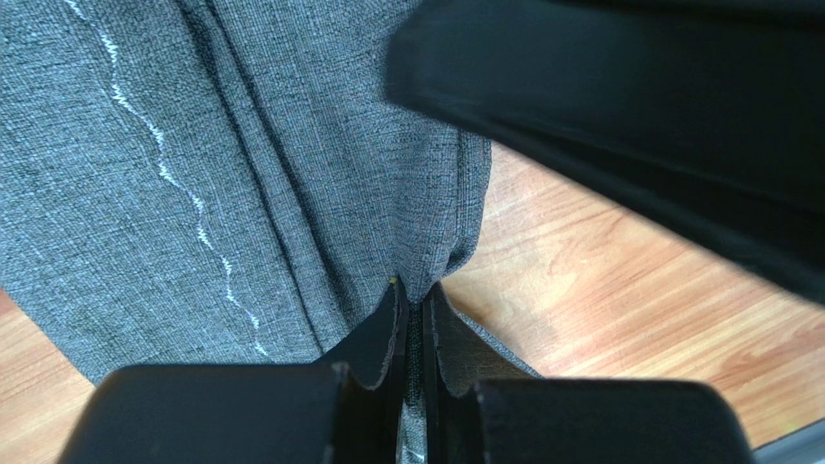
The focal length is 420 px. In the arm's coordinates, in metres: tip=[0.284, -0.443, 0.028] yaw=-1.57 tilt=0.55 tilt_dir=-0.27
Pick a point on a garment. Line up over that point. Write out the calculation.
Garment: at (227, 191)
Where the gripper would land: (411, 275)
Error right in the picture ~ -0.060 m
Error up in the picture ~ 0.037 m
Picture right, in the arm's axes = (cos(yaw), sin(yaw)) = (cos(-1.57), sin(-1.57)) = (0.001, -1.000)
Picture up, in the arm's axes = (-sin(yaw), cos(yaw)) = (1.000, 0.001)
Move = error right * picture right + error up * picture up = -0.060 * (0.001, -1.000) + 0.037 * (1.000, 0.001) = (0.037, 0.060) m
Target = tip + move = (0.284, -0.443) + (0.037, 0.060) = (0.321, -0.383) m
Length of the move = sqrt(0.037**2 + 0.060**2) = 0.070 m
Lined up already (within 0.02 m)? 0.070 >= 0.02, so no
